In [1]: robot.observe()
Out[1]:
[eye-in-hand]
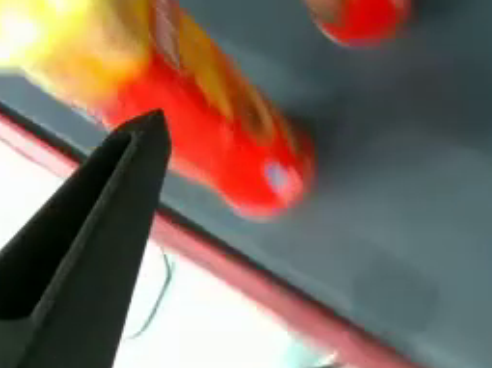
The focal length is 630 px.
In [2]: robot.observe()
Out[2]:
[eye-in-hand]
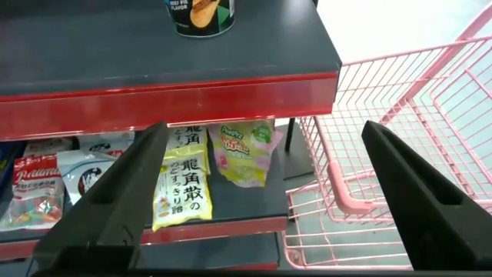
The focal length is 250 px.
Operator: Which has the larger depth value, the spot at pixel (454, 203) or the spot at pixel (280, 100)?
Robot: the spot at pixel (280, 100)
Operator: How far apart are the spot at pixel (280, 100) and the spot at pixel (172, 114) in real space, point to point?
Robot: about 10.5 cm
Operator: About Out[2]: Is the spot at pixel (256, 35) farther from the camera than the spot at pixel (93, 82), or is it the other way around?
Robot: the spot at pixel (256, 35)
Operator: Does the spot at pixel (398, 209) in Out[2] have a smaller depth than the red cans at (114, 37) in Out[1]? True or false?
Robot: true
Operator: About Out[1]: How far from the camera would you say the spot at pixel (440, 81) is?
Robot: about 37.4 cm
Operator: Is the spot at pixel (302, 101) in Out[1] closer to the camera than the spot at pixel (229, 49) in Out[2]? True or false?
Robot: false
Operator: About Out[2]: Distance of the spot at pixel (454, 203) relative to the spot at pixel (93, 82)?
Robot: about 26.0 cm
